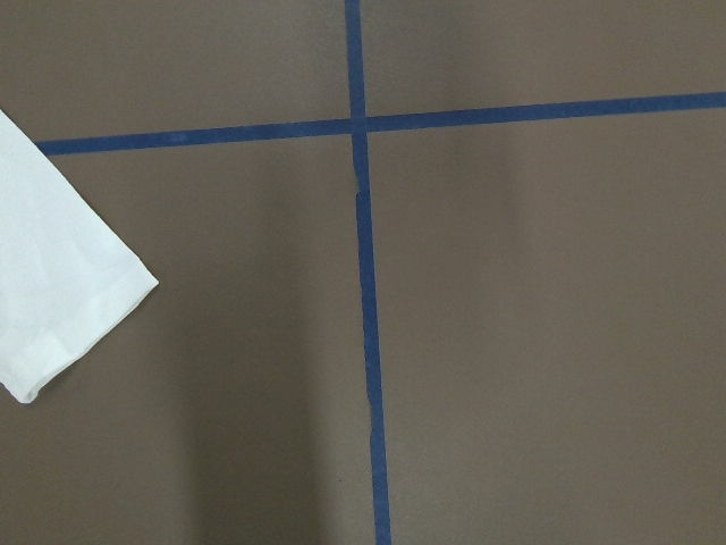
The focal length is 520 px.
Taking depth into account, pixel (x=480, y=290) and pixel (x=591, y=517) are 16.4 centimetres apart.
The camera is separated from pixel (x=480, y=290) by 34.4 centimetres.
The real-world distance between pixel (x=154, y=217) and pixel (x=94, y=460) is approximately 16.8 centimetres.
Pixel (x=646, y=267) lies at roughly 34.1 centimetres from the camera.
The depth at pixel (x=94, y=460) is 35.1 centimetres.
Looking through the camera, pixel (x=591, y=517) is about 34.0 centimetres away.
The distance between the lens and pixel (x=74, y=35) is 35.4 centimetres.
